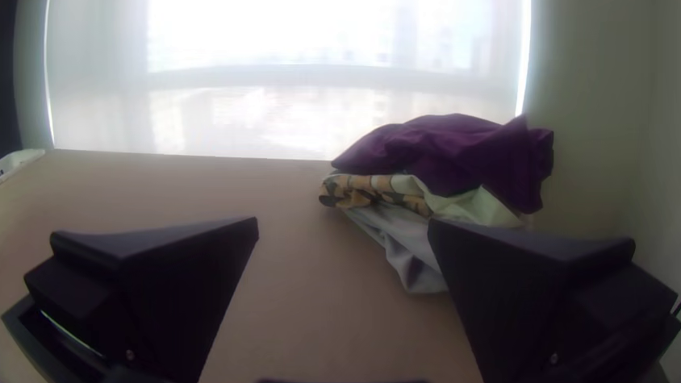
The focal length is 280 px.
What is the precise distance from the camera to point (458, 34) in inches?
23.96

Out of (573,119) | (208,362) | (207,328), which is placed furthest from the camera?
(573,119)

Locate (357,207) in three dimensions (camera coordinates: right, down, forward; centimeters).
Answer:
(2.2, 2.1, 35.6)

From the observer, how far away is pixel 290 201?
16.47 inches

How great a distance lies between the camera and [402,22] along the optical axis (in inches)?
23.77

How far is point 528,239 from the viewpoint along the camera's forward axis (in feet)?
0.193

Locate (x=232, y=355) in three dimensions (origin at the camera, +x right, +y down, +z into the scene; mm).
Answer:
(-86, 137, 185)

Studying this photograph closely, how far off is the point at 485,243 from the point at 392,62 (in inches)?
27.07

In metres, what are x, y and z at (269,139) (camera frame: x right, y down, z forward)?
(-0.201, -0.142, 0.751)

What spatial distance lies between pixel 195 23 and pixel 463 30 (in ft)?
2.476

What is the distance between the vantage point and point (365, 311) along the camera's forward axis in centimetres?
23.9

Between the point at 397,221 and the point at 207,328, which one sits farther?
the point at 397,221

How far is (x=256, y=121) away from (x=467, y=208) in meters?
0.627

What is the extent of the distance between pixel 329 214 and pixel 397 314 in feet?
0.611

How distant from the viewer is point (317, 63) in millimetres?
659

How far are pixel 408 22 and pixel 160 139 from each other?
82.8cm

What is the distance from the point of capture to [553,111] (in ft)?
2.063

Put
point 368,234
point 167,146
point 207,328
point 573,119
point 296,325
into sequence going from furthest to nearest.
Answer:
point 167,146, point 573,119, point 368,234, point 296,325, point 207,328

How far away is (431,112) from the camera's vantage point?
2.336 ft

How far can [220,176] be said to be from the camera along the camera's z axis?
1.572 feet

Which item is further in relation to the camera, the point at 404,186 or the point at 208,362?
the point at 404,186

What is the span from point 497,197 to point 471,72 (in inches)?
22.36
